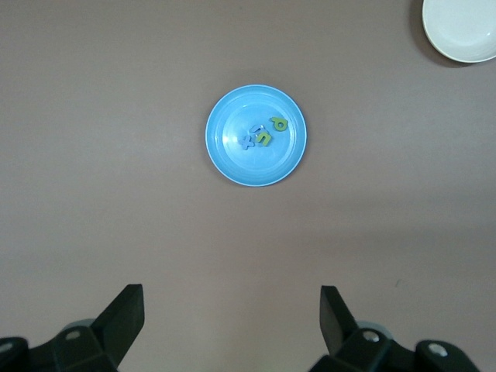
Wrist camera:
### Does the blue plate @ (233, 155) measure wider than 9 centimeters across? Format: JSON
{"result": true}

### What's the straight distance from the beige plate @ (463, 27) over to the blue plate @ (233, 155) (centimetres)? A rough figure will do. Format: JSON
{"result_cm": 51}

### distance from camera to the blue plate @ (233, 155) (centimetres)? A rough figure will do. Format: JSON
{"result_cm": 61}

